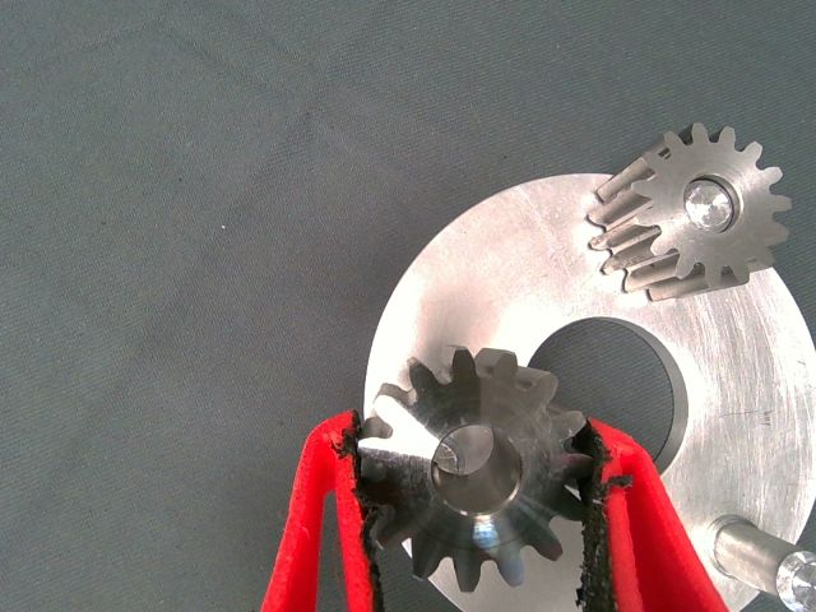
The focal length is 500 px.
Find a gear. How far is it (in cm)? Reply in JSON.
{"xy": [684, 216], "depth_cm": 11.5}
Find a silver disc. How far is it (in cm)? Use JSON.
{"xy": [508, 274], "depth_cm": 13.6}
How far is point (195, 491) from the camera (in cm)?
13.1
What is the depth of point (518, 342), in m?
0.135
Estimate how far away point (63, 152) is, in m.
0.138
